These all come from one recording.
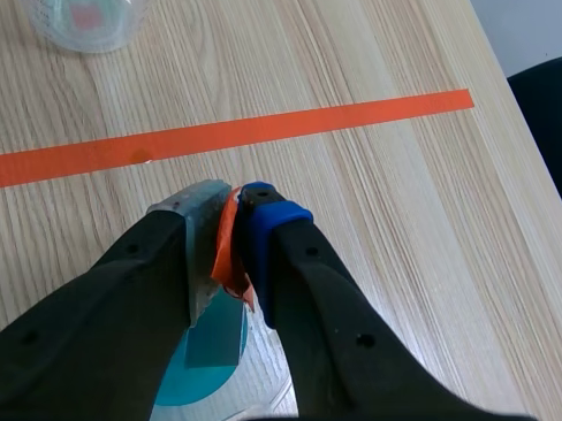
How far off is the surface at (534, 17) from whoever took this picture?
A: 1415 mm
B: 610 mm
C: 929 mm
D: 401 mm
C

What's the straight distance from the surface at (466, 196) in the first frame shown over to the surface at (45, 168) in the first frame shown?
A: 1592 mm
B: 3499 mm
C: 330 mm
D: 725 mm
C

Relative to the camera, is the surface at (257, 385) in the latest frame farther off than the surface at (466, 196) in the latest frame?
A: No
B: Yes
A

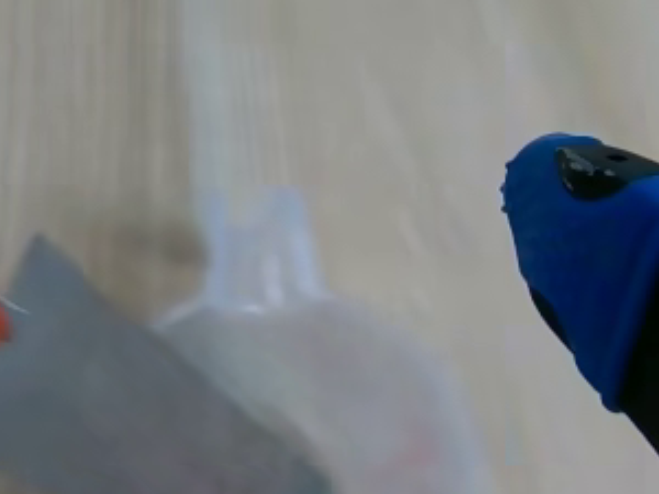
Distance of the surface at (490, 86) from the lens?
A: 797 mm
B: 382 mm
B

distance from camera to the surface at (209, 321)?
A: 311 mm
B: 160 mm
A

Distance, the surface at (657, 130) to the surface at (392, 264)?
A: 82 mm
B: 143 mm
B

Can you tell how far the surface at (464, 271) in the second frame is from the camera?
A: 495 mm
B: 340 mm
B

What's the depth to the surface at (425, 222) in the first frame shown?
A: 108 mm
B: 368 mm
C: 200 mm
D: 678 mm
B

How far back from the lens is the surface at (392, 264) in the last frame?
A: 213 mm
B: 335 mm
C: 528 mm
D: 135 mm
B

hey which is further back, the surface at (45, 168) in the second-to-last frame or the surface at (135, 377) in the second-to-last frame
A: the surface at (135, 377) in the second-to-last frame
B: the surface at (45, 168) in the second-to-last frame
B

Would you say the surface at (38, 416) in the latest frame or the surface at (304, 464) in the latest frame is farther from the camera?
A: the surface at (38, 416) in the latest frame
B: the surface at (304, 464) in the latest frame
B

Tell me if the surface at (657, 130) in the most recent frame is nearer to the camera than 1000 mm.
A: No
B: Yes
B

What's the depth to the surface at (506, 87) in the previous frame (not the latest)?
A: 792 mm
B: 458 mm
B

